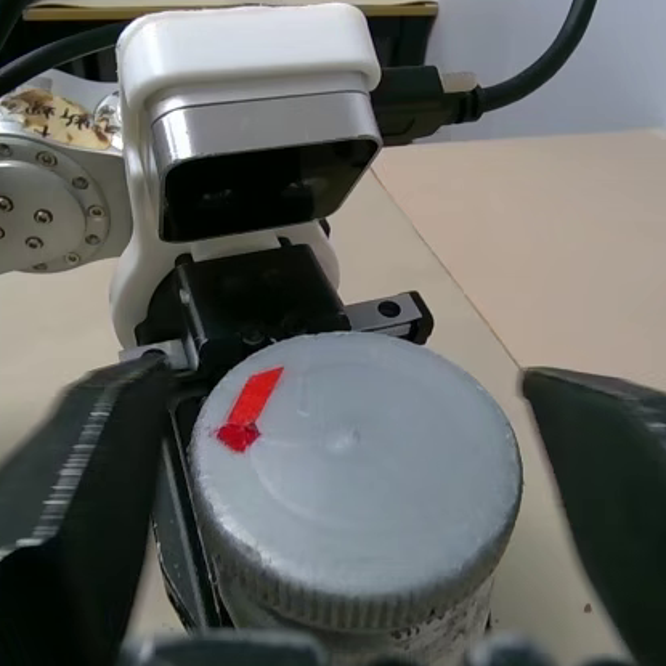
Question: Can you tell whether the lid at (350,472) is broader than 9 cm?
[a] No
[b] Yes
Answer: [a]

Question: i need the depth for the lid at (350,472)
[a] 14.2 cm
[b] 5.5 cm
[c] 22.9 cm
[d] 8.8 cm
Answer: [d]

